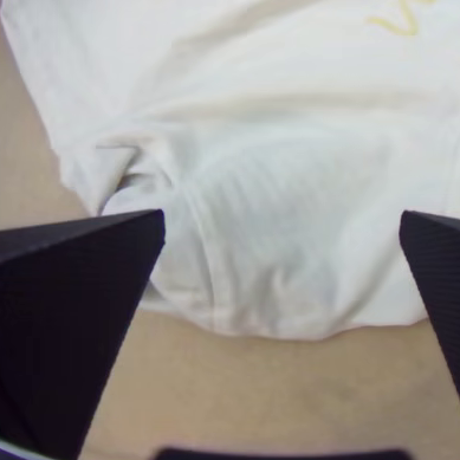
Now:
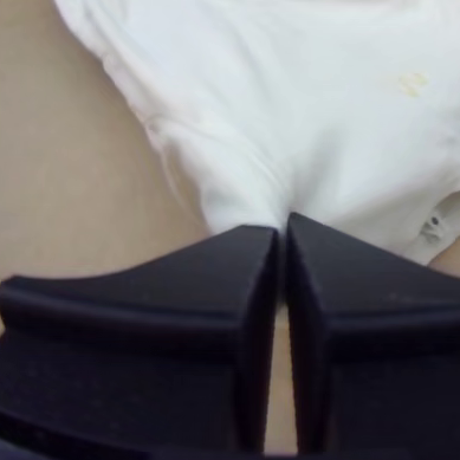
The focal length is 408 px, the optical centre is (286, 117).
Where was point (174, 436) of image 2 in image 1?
on the gripper
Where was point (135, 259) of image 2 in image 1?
hidden
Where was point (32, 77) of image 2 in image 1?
out of view
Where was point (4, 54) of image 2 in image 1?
out of view
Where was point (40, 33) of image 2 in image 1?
out of view
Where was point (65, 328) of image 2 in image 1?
on the gripper
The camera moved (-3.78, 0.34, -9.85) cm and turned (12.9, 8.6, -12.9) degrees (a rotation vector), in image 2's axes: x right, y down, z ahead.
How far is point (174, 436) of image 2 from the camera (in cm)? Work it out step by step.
Same point in image 1: it moves with the camera, so can't triangulate
Estimated depth ~ 2.7 cm
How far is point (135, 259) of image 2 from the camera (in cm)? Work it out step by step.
Same point in image 1: hidden, so can't triangulate
Estimated depth ~ 28.6 cm
